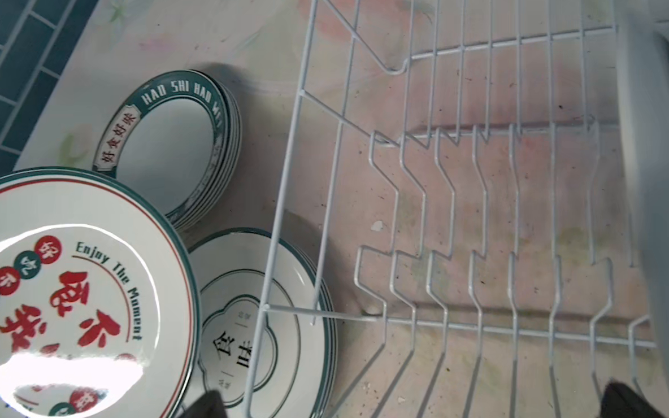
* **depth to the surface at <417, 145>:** 355 millimetres
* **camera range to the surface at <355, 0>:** 431 millimetres
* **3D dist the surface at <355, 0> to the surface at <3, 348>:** 412 millimetres
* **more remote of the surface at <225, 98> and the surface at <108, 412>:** the surface at <225, 98>
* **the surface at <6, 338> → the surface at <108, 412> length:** 84 millimetres
